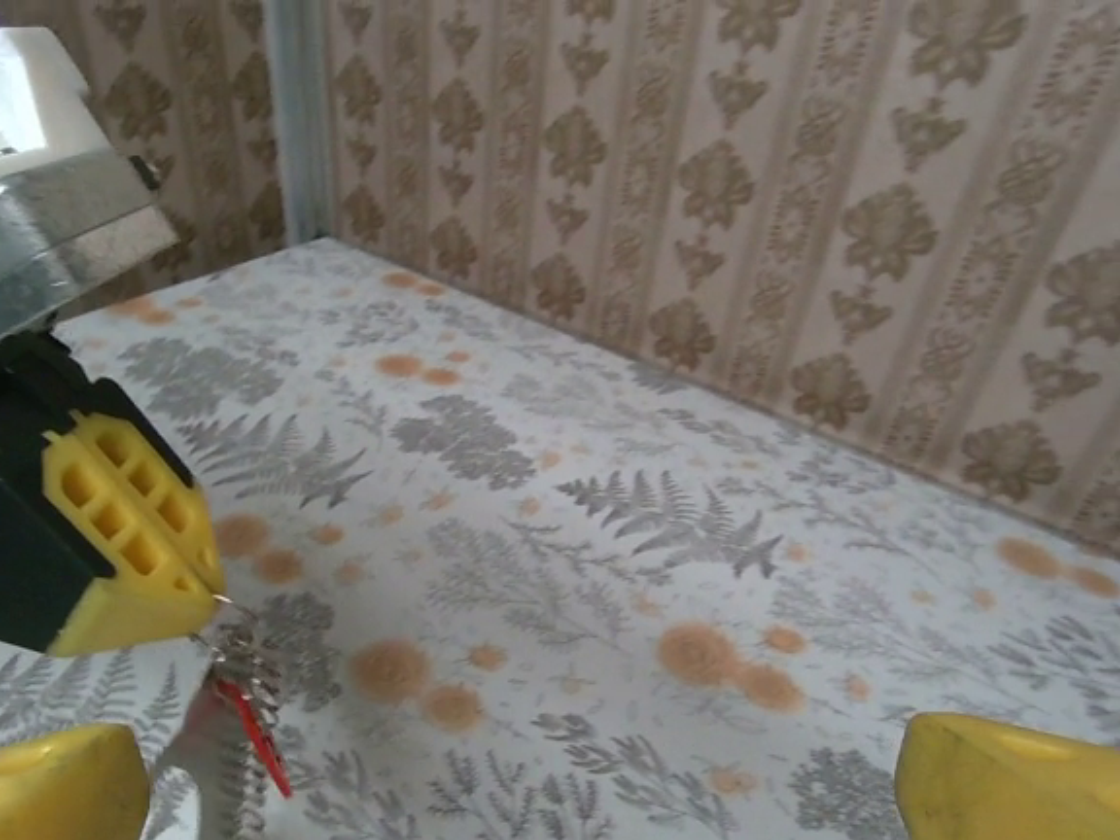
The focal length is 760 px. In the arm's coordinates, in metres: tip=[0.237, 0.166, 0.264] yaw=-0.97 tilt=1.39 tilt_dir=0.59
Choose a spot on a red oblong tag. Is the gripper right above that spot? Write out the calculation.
Red oblong tag: pixel (263, 743)
Where the gripper would land: below the image
Offset right in the image ≈ -0.070 m
Offset up in the image ≈ 0.085 m
Image right, in the arm's axes = (cos(yaw), sin(yaw)) = (cos(-0.97), sin(-0.97)) = (0.565, -0.825)
Image up, in the arm's axes = (-sin(yaw), cos(yaw)) = (0.825, 0.565)
Move = offset right × image right + offset up × image up = -0.070 × (0.565, -0.825) + 0.085 × (0.825, 0.565) = (0.031, 0.106) m
Goal = tip + move = (0.237, 0.166) + (0.031, 0.106) = (0.268, 0.272) m
Distance to move = √(0.031² + 0.106²) = 0.110 m
Lined up (within 0.02 m)? 0.110 ≥ 0.02, so no
